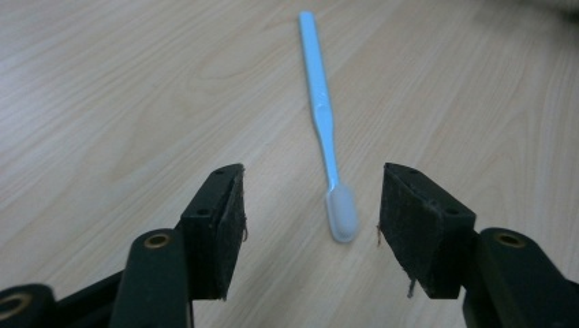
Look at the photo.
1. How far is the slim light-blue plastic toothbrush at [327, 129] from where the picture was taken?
180 millimeters
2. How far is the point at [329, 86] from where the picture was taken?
207 millimeters
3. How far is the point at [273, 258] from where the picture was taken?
144 millimeters
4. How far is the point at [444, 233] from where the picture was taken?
69 millimeters
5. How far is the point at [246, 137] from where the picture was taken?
178 millimeters
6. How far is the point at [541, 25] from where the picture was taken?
278 millimeters
